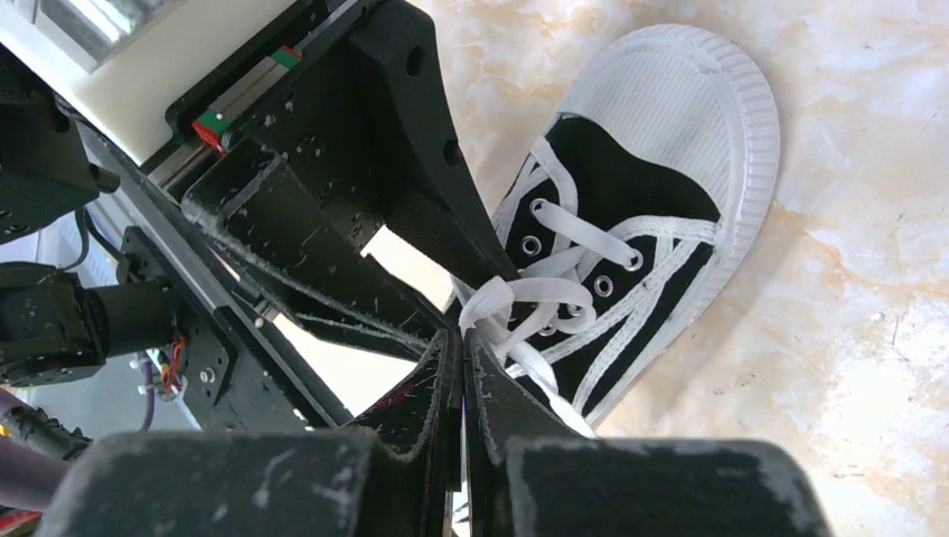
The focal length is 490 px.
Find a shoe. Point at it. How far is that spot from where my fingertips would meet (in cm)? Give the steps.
Where the fingertips would meet: at (461, 338), depth ≈ 14.9 cm
Shoe: at (627, 218), depth ≈ 18.6 cm
Ahead = object depth - fingertip depth = 18.6 - 14.9 = 3.7 cm
Right of the fingertips ≈ 6.3 cm
Down from the fingertips ≈ -4.1 cm
Total distance = √(ahead² + right² + down²) = √(3.7² + 6.3² + (-4.1)²) = 8.4 cm
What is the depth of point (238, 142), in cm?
10.6
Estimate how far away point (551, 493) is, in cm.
3.1
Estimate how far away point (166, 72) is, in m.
0.102
